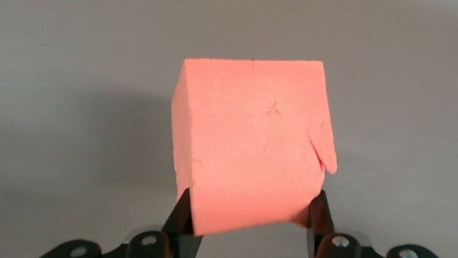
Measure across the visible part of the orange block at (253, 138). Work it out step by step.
Physical size ≈ 5.9 cm
Endpoints: (246, 60), (261, 224)
Apparent size = √((261 − 246)² + (224 − 60)²) = 165 px
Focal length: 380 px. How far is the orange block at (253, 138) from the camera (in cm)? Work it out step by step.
Distance from the camera = focal length × physical size ÷ apparent size = 380 × 5.9 ÷ 165 = 13.6 cm
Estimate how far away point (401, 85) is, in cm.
34.0
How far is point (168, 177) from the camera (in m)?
0.27
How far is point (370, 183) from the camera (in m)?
0.31
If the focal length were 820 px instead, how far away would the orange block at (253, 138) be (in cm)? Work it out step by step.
Distance from the camera = focal length × physical size ÷ apparent size = 820 × 5.9 ÷ 165 = 29.3 cm
